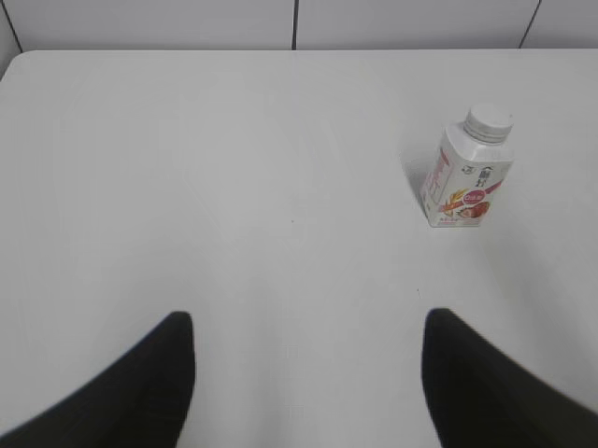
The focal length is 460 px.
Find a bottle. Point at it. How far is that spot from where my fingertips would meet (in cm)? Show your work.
Where the fingertips would meet: at (310, 335), depth: about 12.0 cm
Bottle: at (466, 178), depth: about 37.9 cm
Ahead = object depth - fingertip depth = 37.9 - 12.0 = 25.9 cm
Right of the fingertips: about 13.3 cm
Down from the fingertips: about -5.9 cm
Total distance = sqrt(ahead^2 + right^2 + down^2) = sqrt(25.9^2 + 13.3^2 + (-5.9)^2) = 29.7 cm
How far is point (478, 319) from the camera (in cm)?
36.0
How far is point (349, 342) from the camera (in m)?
0.343
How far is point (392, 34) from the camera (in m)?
0.654
